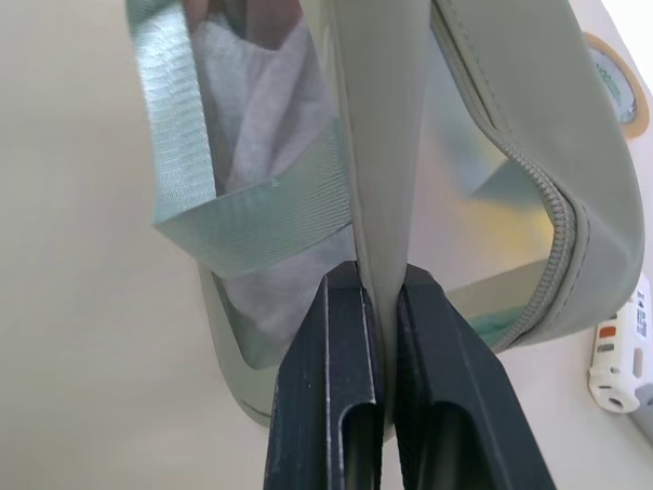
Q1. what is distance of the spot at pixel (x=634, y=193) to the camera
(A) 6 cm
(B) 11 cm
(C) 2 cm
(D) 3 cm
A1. (B)

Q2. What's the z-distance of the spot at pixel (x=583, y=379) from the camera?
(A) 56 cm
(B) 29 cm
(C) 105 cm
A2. (B)

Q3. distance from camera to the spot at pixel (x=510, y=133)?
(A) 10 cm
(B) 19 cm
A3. (A)

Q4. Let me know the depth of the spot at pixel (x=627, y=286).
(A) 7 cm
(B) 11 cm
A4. (B)

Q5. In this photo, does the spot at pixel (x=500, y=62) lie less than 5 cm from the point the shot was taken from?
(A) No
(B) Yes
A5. (A)

